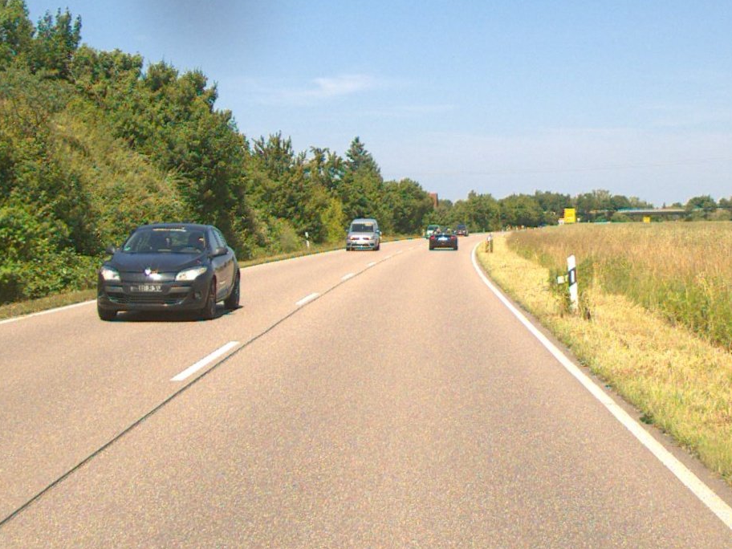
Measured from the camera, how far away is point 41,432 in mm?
9565

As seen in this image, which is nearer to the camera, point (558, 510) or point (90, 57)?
point (558, 510)

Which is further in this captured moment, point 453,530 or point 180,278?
point 180,278

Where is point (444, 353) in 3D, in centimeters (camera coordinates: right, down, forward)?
(92, 89, 1529)

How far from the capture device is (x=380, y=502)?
724cm

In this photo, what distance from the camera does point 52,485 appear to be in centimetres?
770

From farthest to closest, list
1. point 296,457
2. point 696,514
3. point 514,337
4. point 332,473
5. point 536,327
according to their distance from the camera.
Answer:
point 536,327
point 514,337
point 296,457
point 332,473
point 696,514

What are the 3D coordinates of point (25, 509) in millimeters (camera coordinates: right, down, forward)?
(-1816, 1193, 7088)

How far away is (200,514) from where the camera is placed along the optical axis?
22.7 ft

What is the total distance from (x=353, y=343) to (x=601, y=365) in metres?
4.08

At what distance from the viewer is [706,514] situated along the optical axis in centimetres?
683

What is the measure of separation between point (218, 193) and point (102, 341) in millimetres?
40380

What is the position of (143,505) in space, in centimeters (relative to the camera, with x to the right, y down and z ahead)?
(-120, 119, 713)

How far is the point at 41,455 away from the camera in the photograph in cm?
868

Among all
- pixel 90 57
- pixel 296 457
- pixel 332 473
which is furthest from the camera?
pixel 90 57

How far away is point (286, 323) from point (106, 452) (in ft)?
34.2

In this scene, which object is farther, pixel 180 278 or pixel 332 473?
pixel 180 278

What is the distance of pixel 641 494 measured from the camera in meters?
7.36

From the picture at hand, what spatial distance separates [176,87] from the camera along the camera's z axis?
5749 centimetres

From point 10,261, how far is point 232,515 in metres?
18.9

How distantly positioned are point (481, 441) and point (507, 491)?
5.60 ft

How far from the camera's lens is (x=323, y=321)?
20.2 metres

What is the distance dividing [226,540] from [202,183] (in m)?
48.1
